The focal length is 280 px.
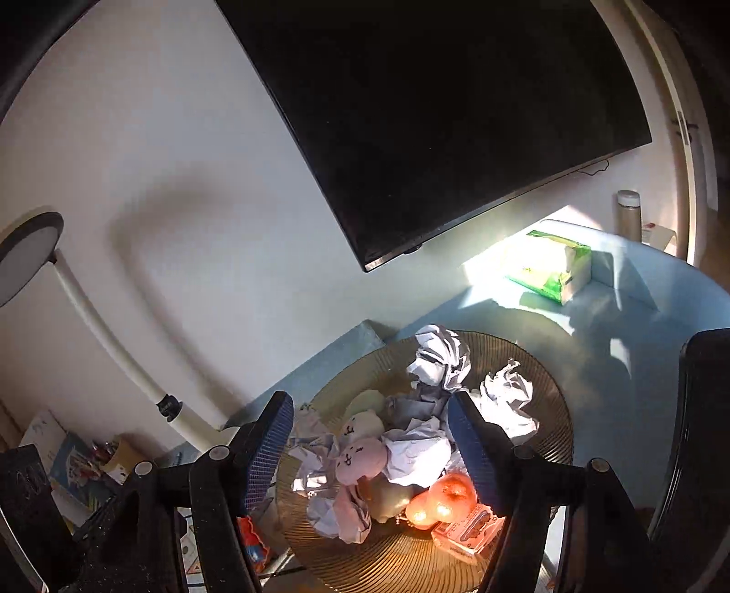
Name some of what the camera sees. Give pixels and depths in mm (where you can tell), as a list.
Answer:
- small printed box (465, 534): 158 mm
- counter (647, 319)
- green tissue pack (554, 264): 336 mm
- dark screen (434, 127): 253 mm

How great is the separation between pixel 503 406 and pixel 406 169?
251mm

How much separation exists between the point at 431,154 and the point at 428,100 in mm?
70

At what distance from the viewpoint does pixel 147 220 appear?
0.286 m

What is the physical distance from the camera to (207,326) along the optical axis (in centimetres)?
38.1

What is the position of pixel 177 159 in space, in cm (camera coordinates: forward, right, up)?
(26.8, -25.9, 22.3)

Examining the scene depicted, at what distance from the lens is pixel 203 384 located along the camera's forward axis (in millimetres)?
417

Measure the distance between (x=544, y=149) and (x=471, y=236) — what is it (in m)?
0.202

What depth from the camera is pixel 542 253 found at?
35.8 centimetres

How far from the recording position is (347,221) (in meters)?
0.280

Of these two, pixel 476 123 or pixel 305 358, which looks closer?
pixel 476 123

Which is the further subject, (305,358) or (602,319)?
(305,358)

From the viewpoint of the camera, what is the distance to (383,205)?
281 mm

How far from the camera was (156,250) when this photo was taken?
309 mm

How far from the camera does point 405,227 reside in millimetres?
298

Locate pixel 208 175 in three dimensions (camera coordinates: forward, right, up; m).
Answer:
(0.294, -0.214, 0.198)

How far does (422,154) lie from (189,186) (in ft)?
0.995

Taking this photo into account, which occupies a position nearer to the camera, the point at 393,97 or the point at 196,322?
the point at 393,97
